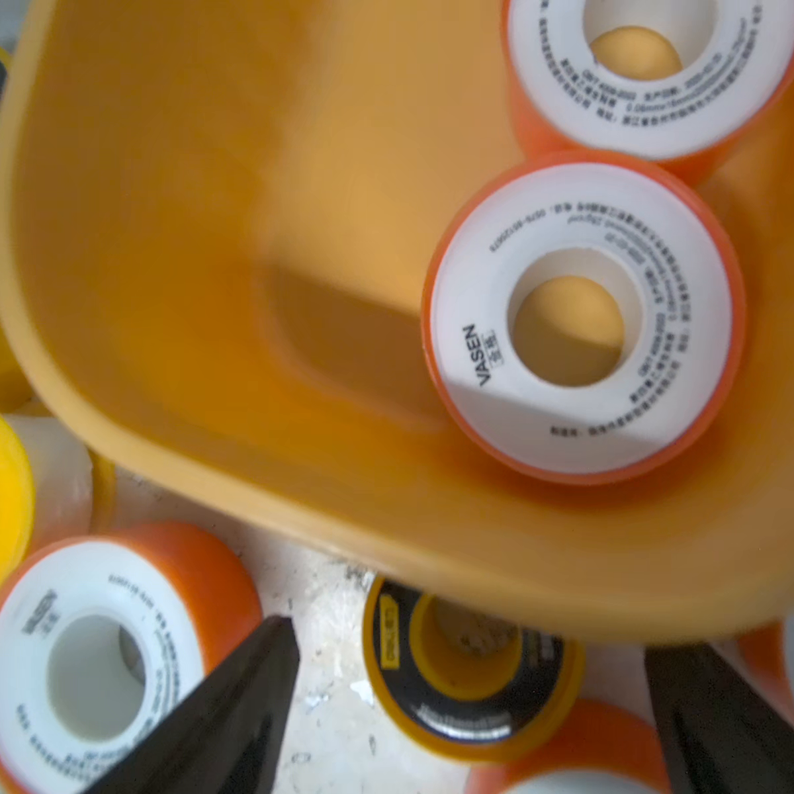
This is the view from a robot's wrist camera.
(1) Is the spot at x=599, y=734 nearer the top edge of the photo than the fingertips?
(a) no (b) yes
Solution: (a)
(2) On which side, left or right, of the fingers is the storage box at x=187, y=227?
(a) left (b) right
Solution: (a)
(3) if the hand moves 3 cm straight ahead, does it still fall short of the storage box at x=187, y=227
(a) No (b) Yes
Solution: (b)
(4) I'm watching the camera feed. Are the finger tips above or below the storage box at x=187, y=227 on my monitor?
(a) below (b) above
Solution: (a)
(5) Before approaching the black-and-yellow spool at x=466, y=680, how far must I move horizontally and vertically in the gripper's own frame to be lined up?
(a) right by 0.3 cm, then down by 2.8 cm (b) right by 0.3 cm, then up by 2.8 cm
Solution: (a)
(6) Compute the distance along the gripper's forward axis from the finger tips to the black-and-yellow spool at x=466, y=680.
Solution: 1.0 cm
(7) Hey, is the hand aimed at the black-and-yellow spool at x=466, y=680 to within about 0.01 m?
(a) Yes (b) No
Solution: (b)
